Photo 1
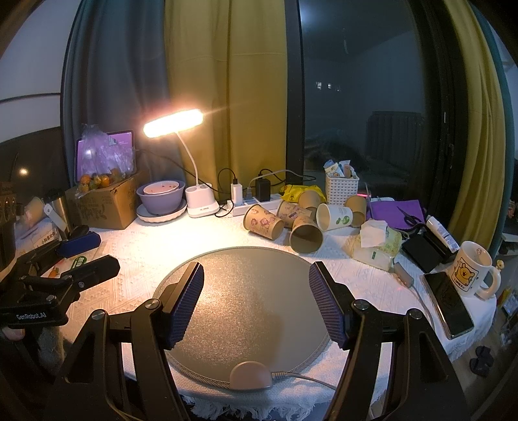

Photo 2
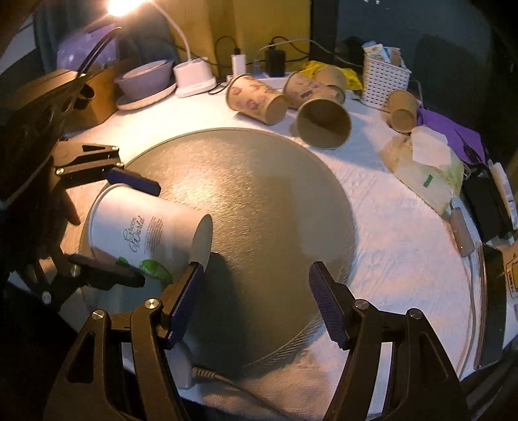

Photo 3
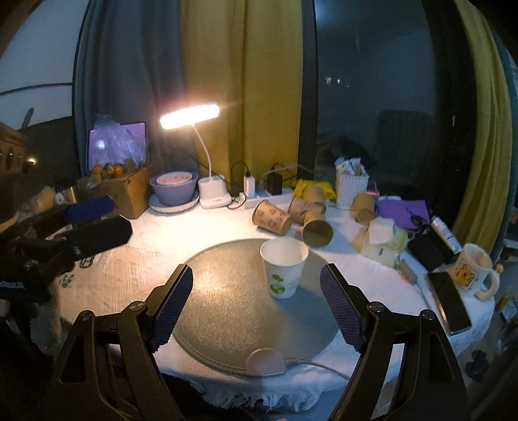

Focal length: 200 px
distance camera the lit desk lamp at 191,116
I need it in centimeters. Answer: Roughly 43.7cm
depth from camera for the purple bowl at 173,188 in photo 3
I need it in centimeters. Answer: Roughly 55.2cm
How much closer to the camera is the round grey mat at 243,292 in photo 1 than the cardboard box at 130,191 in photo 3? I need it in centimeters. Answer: 16.6cm
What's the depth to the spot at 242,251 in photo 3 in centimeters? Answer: Roughly 42.6cm
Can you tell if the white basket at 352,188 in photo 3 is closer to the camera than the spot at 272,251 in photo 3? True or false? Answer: False
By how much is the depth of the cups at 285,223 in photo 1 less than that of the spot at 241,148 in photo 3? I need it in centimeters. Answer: 13.8cm
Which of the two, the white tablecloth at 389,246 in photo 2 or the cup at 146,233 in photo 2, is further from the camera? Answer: The white tablecloth
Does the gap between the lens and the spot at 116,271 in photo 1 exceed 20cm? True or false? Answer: False
